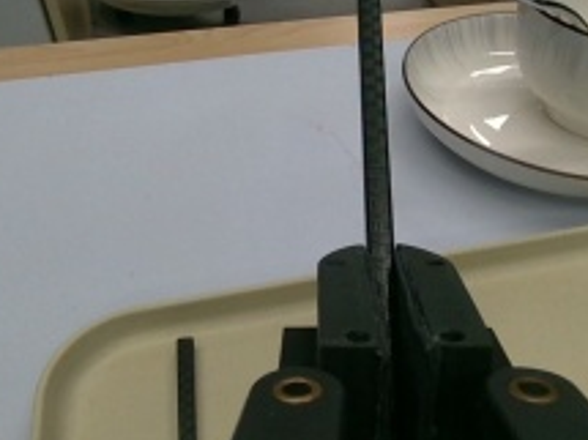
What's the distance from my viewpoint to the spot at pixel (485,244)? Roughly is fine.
0.24 m

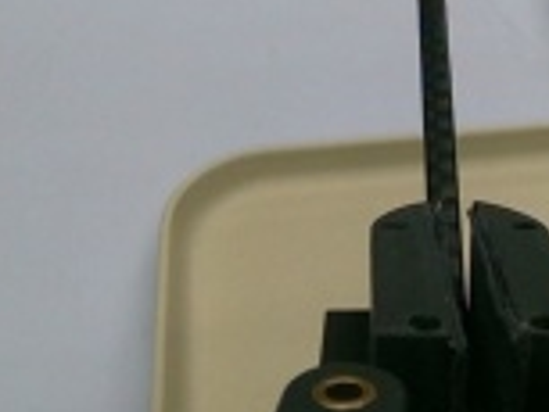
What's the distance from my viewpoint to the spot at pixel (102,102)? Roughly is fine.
0.31 m

